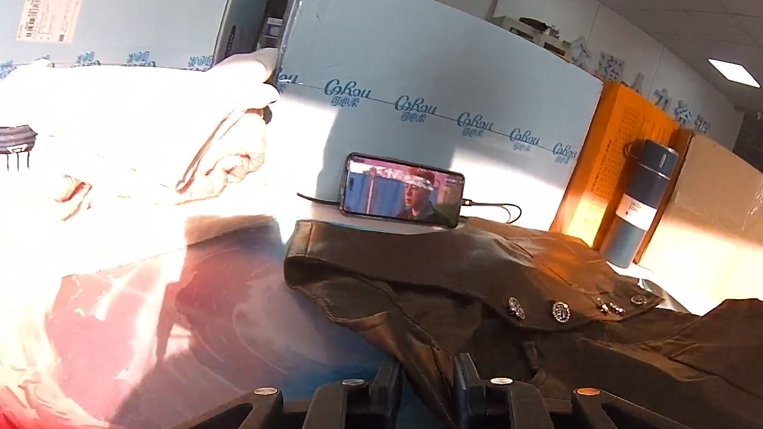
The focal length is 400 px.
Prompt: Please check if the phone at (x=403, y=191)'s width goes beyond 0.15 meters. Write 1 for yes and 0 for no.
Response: 0

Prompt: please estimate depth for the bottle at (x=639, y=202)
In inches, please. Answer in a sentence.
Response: The distance from the camera to the bottle at (x=639, y=202) is 23.5 inches.

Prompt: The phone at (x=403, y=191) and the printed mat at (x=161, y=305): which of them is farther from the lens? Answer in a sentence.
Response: When the phone at (x=403, y=191) and the printed mat at (x=161, y=305) are compared by camera distance, the farther is the phone.

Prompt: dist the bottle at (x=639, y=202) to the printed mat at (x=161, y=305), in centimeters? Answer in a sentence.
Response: Measured in 3D, the distance from the bottle at (x=639, y=202) to the printed mat at (x=161, y=305) is 65.8 centimeters.

